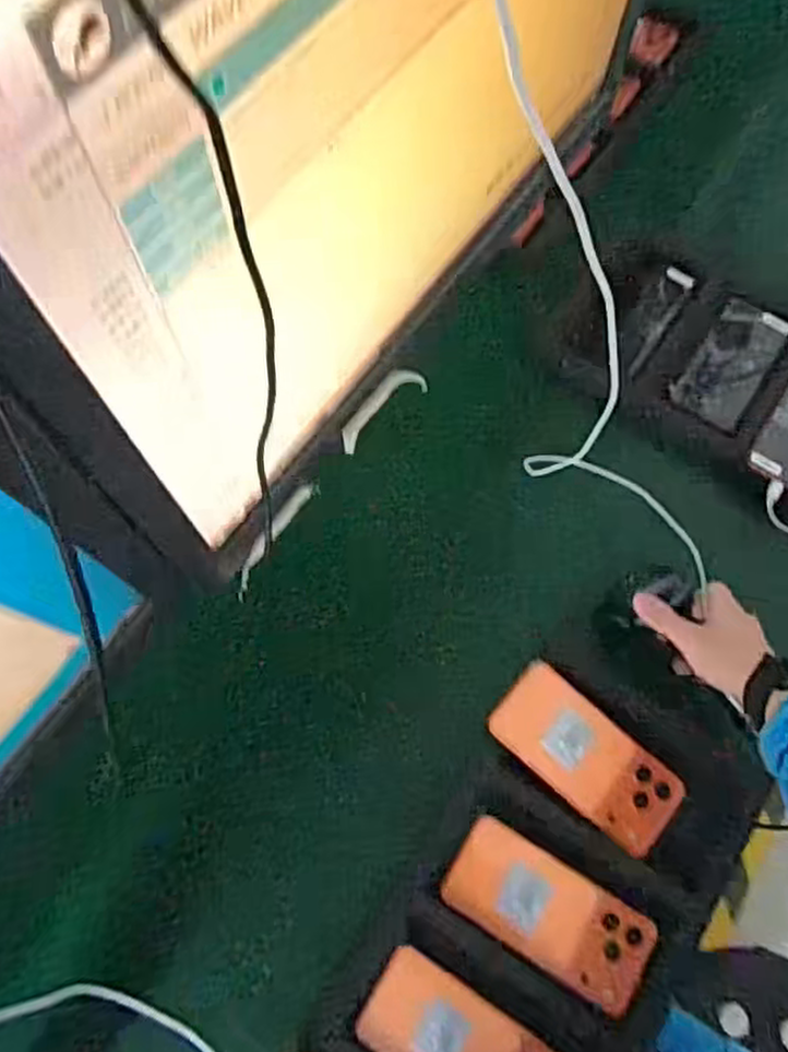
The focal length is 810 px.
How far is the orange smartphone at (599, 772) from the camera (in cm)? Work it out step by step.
Edges: (507, 692), (665, 829)
Real span parallel to the image plane ≈ 18.0 cm
Span in the image = √((665 - 507)² + (829 - 692)²) = 209 px
Depth = focal length × real span / span in the image = 810 × 18.0 / 209 = 69.8 cm
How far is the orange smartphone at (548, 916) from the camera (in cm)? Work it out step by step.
Edges: (457, 855), (643, 977)
Real span parallel to the image plane ≈ 18.4 cm
Span in the image = √((643 - 457)² + (977 - 855)²) = 222 px
Depth = focal length × real span / span in the image = 810 × 18.4 / 222 = 67.1 cm
